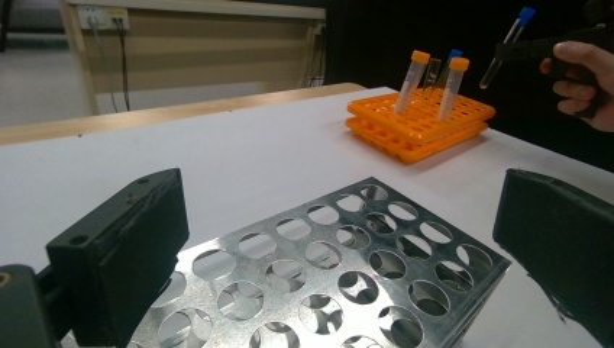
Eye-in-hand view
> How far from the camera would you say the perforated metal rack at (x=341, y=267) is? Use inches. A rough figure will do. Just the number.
6
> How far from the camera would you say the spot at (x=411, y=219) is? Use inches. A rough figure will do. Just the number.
8
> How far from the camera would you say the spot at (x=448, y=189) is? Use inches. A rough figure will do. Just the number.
15
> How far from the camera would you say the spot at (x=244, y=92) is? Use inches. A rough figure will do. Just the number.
73
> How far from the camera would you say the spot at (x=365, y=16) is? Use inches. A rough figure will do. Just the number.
56
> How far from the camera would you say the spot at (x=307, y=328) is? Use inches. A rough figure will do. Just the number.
5
